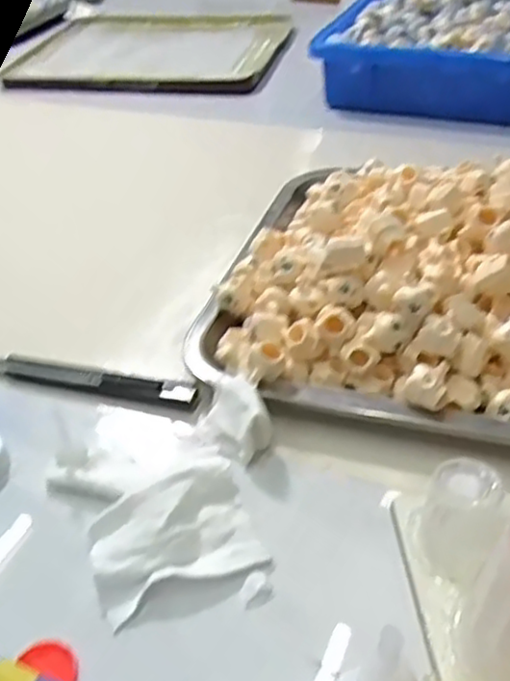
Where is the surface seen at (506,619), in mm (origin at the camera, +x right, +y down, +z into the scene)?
(92, 102, 247)

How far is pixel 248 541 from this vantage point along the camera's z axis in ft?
0.991

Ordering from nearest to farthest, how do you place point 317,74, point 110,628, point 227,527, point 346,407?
point 110,628 < point 227,527 < point 346,407 < point 317,74

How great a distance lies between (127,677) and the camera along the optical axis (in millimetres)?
262

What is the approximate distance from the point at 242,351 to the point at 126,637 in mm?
166

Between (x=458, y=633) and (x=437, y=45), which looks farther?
(x=437, y=45)

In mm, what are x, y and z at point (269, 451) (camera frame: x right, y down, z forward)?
(8, 57, 350)

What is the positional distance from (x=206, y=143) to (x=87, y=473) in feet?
1.567

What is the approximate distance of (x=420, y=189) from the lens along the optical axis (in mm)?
429

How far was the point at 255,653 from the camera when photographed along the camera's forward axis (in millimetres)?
265

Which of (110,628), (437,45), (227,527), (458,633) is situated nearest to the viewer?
(458,633)

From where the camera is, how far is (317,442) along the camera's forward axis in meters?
0.354

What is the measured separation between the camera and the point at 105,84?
2.503 ft

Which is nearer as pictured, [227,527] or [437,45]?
[227,527]

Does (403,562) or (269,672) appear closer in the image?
(269,672)

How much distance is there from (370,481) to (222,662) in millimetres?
110

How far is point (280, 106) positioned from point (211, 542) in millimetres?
527

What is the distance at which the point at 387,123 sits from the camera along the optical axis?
658 mm

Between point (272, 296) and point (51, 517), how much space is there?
0.553ft

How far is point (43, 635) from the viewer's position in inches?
10.74

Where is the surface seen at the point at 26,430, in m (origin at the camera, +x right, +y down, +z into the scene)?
(-0.122, 0.048, 0.368)

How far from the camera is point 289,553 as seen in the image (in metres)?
0.299

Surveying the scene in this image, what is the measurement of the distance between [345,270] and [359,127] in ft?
1.094
